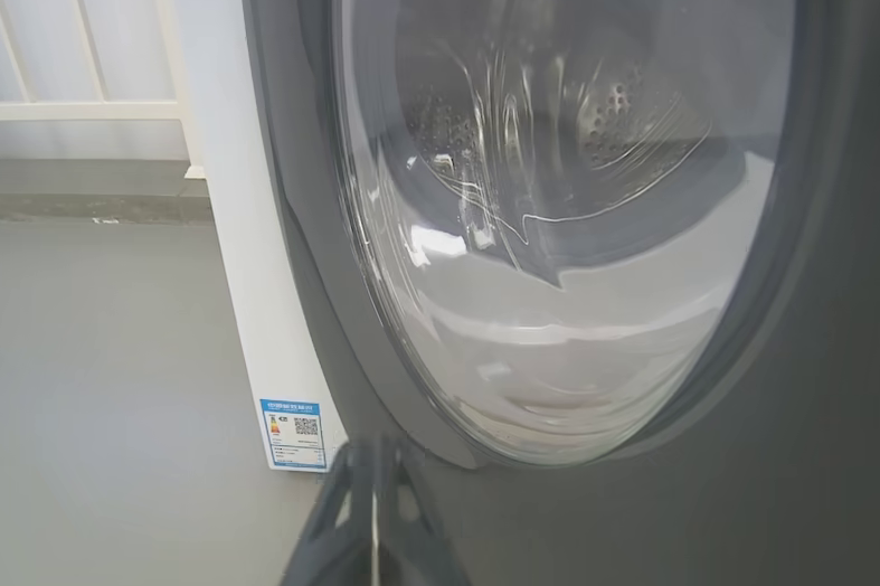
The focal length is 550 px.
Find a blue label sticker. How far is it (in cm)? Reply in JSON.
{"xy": [295, 434], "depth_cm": 61.7}
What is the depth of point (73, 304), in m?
1.023
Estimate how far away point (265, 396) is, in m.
0.587
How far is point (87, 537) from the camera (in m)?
0.614
